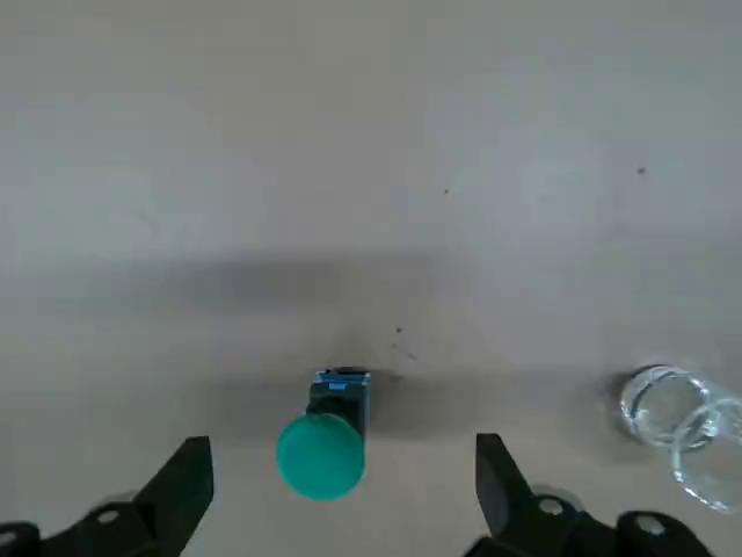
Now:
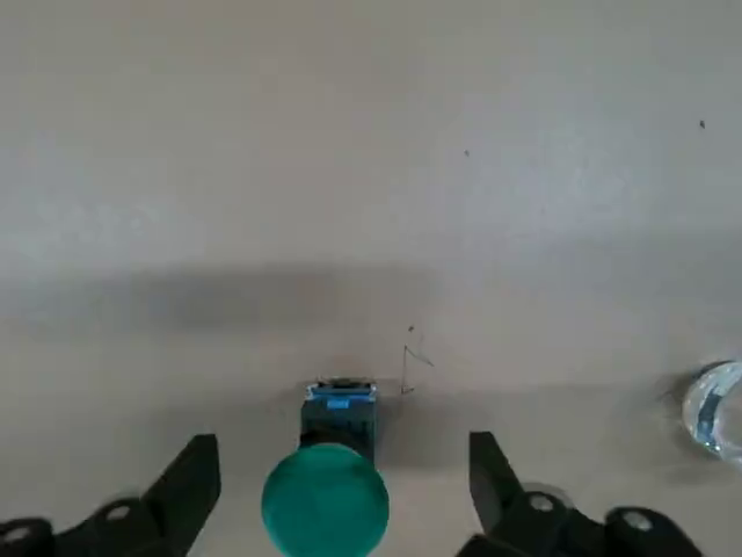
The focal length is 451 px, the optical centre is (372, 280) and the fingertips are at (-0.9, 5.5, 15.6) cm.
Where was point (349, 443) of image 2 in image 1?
[340, 414]
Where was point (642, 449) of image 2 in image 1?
[585, 434]
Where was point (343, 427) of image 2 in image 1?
[338, 403]
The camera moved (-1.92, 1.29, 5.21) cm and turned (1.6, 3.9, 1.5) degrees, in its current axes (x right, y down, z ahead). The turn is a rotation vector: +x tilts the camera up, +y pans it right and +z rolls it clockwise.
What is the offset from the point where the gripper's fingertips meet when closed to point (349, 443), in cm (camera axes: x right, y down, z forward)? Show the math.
Same point in image 1: (340, 414)
Lens distortion: small
With the camera's turn undone = (340, 414) rotated by (-1.6, -3.9, -1.5) degrees = (312, 430)
Parallax in x = 312 - 349 = -37 px
Pixels from centre = 312 - 372 = -60 px
Depth = (focal length * move right - pixels from centre * move ahead) / parallax = (451 * (-1.92) - (-60) * 5.21) / (-37) = (-865.92 - (-312.6)) / (-37) = -553.32 / (-37) = 15.0 cm
Right of the camera = (x - centre x) * depth / focal length = (349 - 372) * 15.0 / 451 = -0.8 cm
Down from the camera = (y - centre y) * depth / focal length = (443 - 280) * 15.0 / 451 = 5.4 cm
Offset = (right, down, depth) - fingertips = (-0.8, 5.4, 15.0) - (-0.9, 5.5, 15.6) = (0.1, -0.1, -0.6) cm
Between the fingers? yes
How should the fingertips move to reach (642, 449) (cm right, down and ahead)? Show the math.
Same point in image 1: (585, 434)
Lens distortion: small
With the camera's turn undone = (585, 434) rotated by (-1.6, -3.9, -1.5) degrees = (554, 438)
Parallax in x = 554 - 642 = -88 px
Pixels from centre = 554 - 372 = 182 px
Depth = (focal length * move right - pixels from centre * move ahead) / parallax = (451 * (-1.92) - 182 * 5.21) / (-88) = (-865.92 - 948.22) / (-88) = -1814.14 / (-88) = 20.6 cm
Right of the camera: about 12.5 cm
Down from the camera: about 7.8 cm
Offset = (right, down, depth) - fingertips = (12.5, 7.8, 20.6) - (-0.9, 5.5, 15.6) = (13.4, 2.3, 5.0) cm
Between the fingers? no
